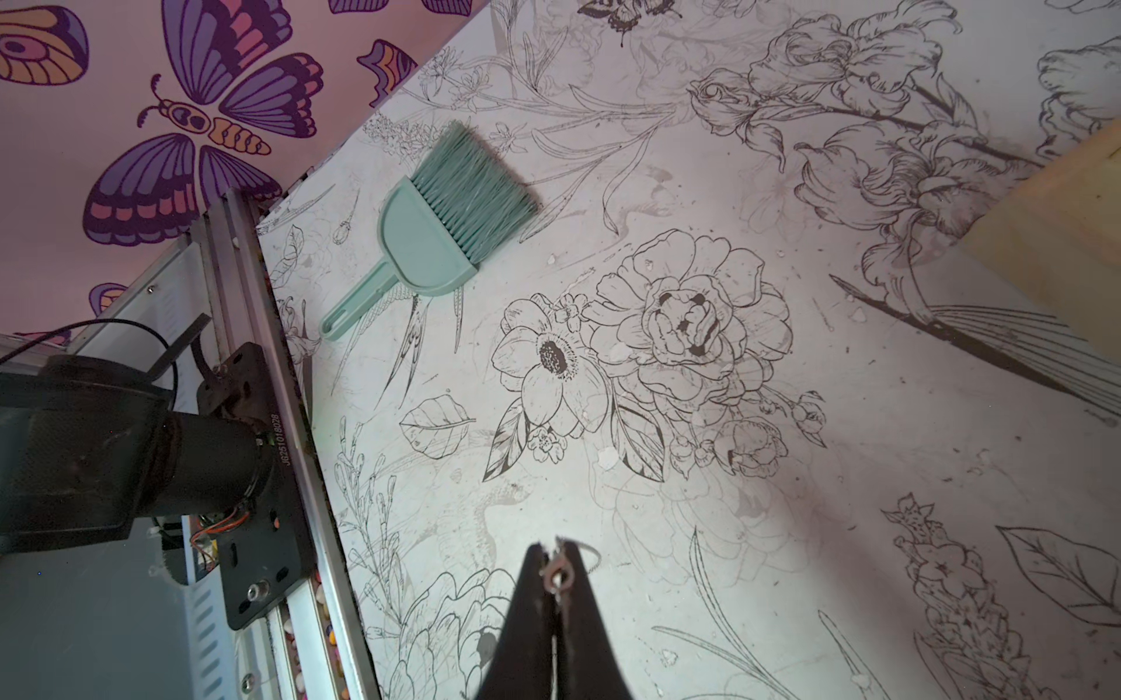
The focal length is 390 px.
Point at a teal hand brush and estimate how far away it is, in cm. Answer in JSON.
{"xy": [453, 210], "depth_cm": 30.7}
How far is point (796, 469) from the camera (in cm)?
18.8
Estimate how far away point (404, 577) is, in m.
0.24
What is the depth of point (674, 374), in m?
0.22
